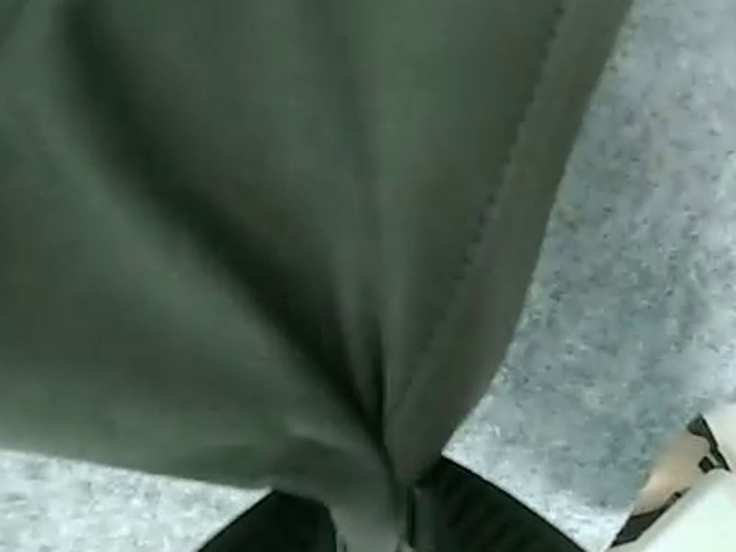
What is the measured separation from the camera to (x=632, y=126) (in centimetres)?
15.1

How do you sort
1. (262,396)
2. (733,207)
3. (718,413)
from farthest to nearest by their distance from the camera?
(718,413) > (733,207) > (262,396)

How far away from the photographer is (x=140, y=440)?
0.473 ft

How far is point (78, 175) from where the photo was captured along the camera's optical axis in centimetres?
12.8

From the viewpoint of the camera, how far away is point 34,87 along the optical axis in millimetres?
123

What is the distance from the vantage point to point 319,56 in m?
0.13

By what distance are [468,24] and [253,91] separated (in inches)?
1.32

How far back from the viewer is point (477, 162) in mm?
135

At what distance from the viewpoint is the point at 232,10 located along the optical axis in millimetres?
122

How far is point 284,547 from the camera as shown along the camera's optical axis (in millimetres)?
107

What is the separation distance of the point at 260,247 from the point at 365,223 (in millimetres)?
17

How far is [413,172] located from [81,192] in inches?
1.96

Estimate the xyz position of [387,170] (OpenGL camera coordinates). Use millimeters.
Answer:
(3, 17, -134)

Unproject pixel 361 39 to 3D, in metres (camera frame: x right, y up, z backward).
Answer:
(-0.001, 0.035, -0.126)

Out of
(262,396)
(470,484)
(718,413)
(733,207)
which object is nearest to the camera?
(470,484)

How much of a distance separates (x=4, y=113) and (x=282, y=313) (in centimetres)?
5.0

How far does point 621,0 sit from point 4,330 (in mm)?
110

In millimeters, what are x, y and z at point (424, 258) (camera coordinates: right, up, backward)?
(9, 3, -139)

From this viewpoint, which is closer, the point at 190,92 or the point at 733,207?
the point at 190,92

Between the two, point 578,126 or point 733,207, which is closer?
point 578,126

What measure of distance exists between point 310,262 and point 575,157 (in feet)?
0.17

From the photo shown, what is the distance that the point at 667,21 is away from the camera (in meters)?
0.14

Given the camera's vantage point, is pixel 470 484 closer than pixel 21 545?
Yes
